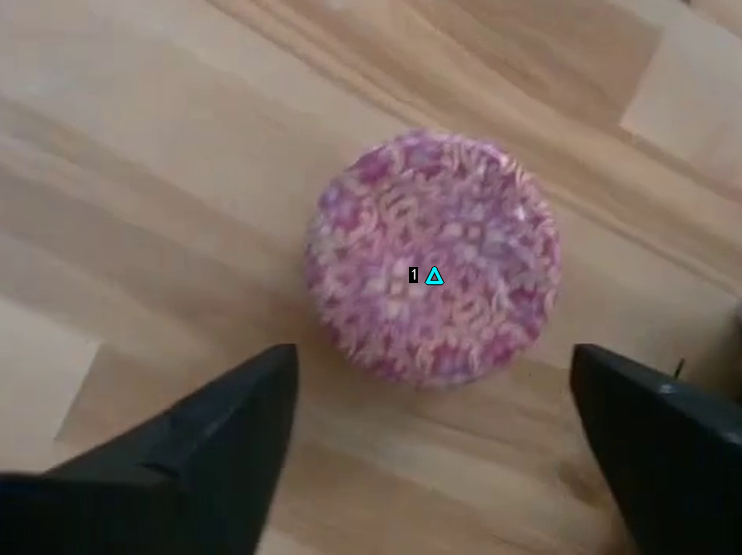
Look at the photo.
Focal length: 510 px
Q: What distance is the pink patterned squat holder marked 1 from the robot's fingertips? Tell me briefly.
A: Looks like 2.0 cm.
